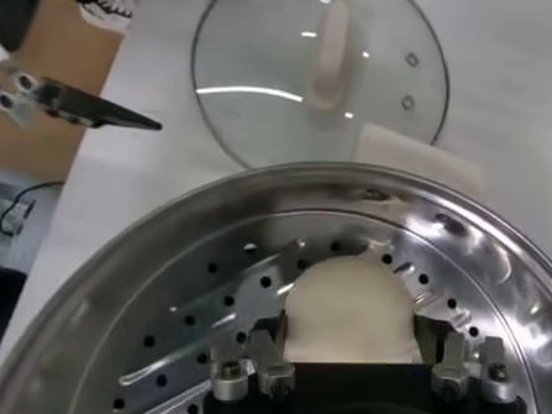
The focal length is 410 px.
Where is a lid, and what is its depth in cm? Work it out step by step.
Position in the image: (282, 106)
Edge pixels: (194, 83), (447, 83)
Apparent span = 447 - 194 = 253 px
Actual span ≈ 28.1 cm
Depth = focal length * actual span / apparent span = 410 * 28.1 / 253 = 45.5 cm
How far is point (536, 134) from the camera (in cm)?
47.3
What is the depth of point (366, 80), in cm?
45.1
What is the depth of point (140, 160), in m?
0.402
